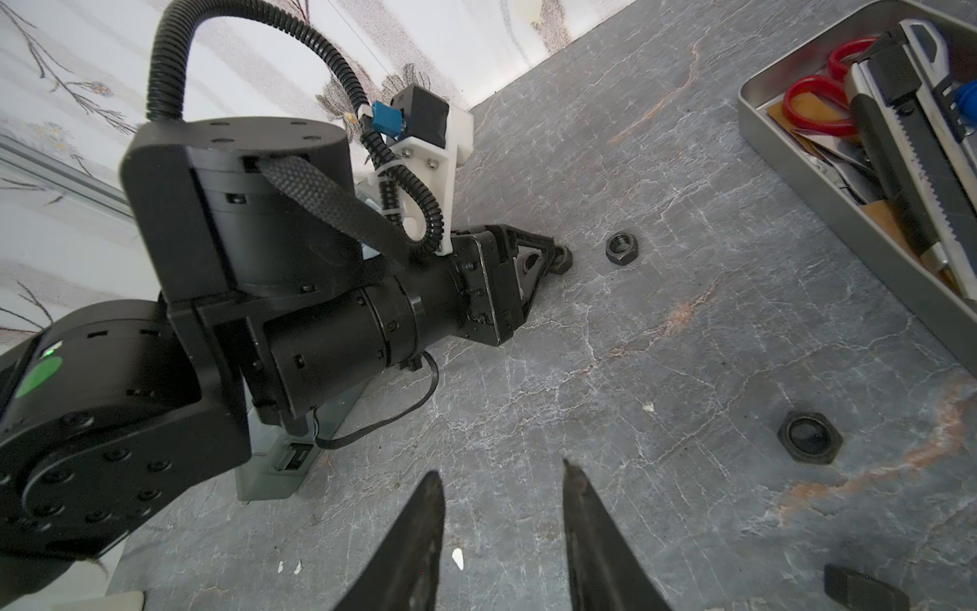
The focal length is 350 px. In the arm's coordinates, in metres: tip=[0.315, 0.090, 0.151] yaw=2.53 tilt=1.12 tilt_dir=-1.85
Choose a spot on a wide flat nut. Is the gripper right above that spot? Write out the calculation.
Wide flat nut: pixel (810, 436)
Where the gripper would land: (640, 503)
Gap right in the picture ≈ 0.086 m
Gap up in the picture ≈ 0.024 m
Picture right, in the arm's axes = (cos(yaw), sin(yaw)) = (cos(2.53), sin(2.53)) = (-0.819, 0.574)
Picture up, in the arm's axes = (-sin(yaw), cos(yaw)) = (-0.574, -0.819)
Move = gap right × picture right + gap up × picture up = 0.086 × (-0.819, 0.574) + 0.024 × (-0.574, -0.819) = (-0.084, 0.030) m
Target = tip + move = (0.315, 0.090) + (-0.084, 0.030) = (0.231, 0.120) m
Length of the move = √((-0.084)² + 0.030²) = 0.089 m
Lined up (within 0.02 m)? 0.089 ≥ 0.02, so no
